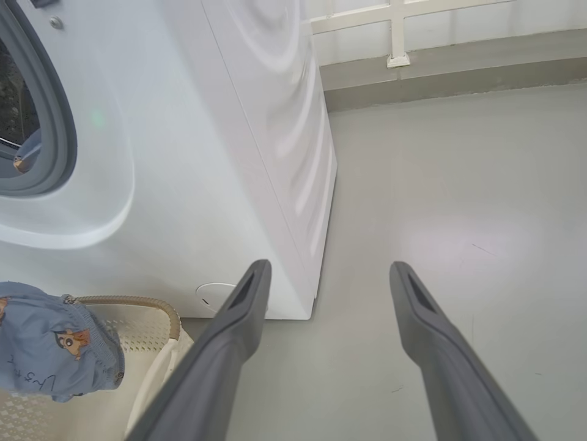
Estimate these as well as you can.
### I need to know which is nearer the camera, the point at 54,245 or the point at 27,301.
the point at 27,301

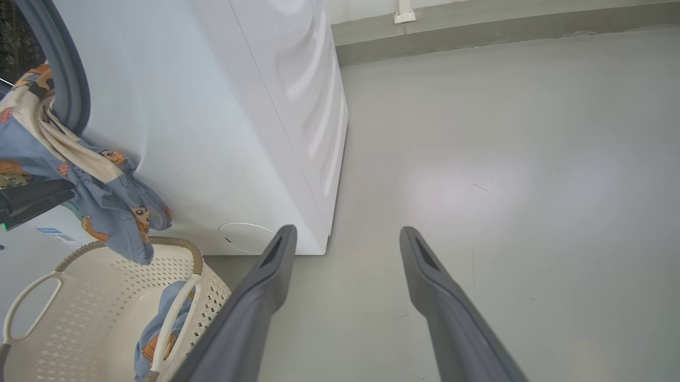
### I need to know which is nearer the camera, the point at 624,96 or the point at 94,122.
the point at 94,122

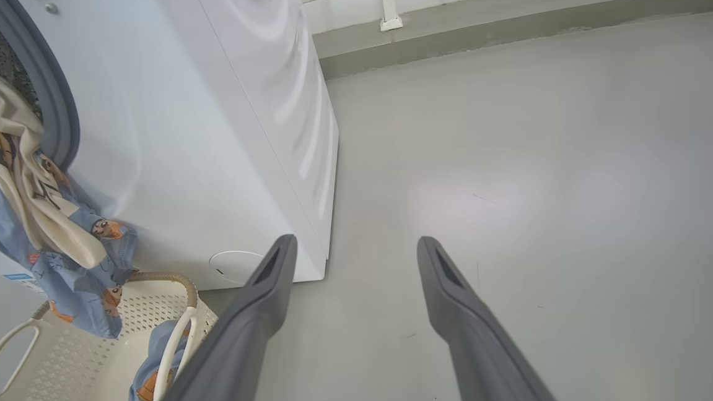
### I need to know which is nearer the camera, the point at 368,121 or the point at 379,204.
the point at 379,204

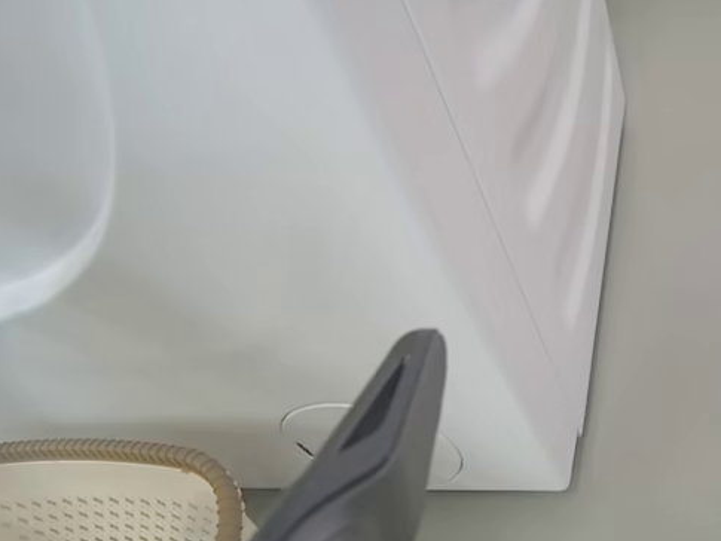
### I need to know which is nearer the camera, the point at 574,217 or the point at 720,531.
the point at 720,531

